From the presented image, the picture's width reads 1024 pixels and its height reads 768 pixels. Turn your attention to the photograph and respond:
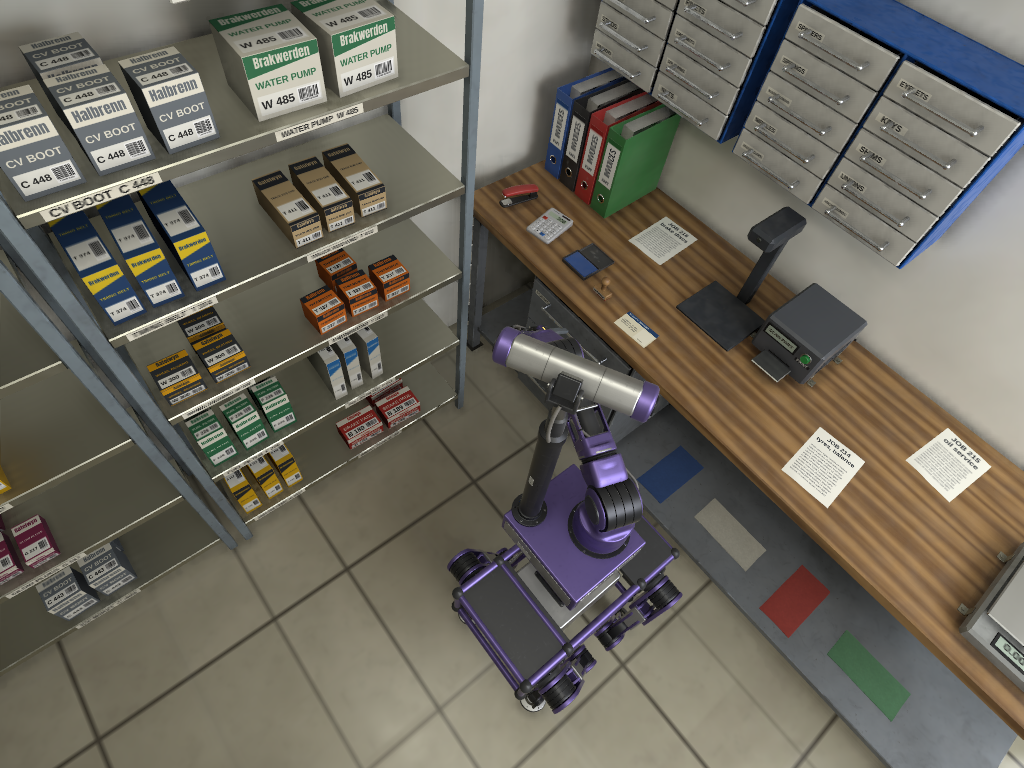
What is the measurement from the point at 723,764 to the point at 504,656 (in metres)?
0.979

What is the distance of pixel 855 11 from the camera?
1.386m

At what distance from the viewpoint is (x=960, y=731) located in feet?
6.590

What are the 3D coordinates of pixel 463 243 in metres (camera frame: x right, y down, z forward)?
(-0.149, -0.431, 1.871)

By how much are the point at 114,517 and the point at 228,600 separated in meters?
0.553

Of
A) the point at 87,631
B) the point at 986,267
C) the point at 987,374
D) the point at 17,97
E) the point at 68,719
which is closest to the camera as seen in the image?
the point at 17,97

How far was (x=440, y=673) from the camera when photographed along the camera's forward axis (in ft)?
6.878

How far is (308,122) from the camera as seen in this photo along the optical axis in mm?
1246

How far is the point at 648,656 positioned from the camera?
219.0 centimetres

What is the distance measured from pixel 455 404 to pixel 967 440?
71.57 inches

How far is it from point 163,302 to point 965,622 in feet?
6.604

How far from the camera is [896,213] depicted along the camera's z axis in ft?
4.818

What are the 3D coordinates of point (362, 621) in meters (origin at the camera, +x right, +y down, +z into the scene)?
(-0.531, 0.844, 2.166)

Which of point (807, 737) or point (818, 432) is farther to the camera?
point (807, 737)

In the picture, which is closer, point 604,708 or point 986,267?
point 986,267

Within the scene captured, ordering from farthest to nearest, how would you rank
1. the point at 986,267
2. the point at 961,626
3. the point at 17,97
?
1. the point at 986,267
2. the point at 961,626
3. the point at 17,97

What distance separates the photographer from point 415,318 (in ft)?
7.569

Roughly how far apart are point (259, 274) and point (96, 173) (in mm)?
397

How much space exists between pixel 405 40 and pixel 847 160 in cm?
111.0

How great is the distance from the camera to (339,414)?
248.0cm

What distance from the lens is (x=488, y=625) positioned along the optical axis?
66.03 inches

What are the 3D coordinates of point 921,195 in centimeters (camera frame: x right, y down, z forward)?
(92.1, -42.4, 137.1)

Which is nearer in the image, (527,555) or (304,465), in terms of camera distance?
(527,555)
